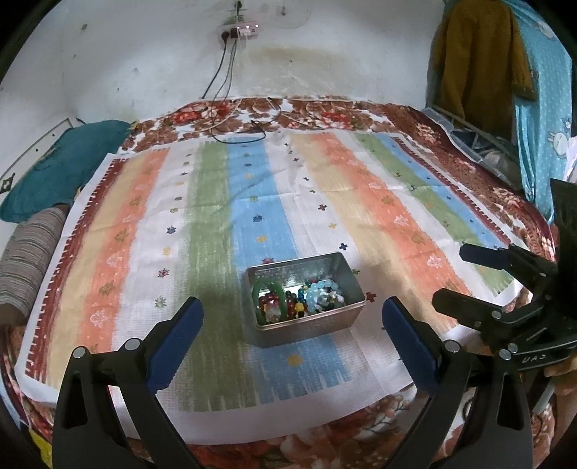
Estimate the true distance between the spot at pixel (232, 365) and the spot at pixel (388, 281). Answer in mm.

~283mm

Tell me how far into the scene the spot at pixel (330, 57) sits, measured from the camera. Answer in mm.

~824mm

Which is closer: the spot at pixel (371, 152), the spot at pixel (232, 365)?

the spot at pixel (232, 365)

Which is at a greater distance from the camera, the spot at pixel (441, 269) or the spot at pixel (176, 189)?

the spot at pixel (176, 189)

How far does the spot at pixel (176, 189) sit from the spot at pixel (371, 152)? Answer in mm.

~657mm

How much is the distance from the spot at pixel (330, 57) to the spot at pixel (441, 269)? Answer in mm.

~1070mm

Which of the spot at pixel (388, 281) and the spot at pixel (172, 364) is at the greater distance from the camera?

the spot at pixel (388, 281)

